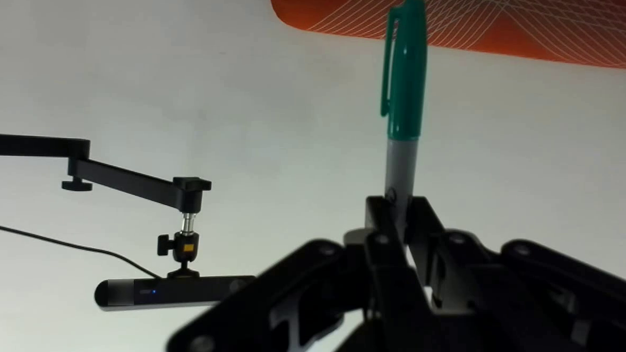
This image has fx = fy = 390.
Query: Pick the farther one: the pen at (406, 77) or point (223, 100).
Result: point (223, 100)
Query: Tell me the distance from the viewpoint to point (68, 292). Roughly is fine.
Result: Somewhere near 1066 millimetres.
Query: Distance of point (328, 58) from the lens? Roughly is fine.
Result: The depth is 949 millimetres.
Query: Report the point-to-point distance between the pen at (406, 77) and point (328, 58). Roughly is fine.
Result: They're about 848 millimetres apart.
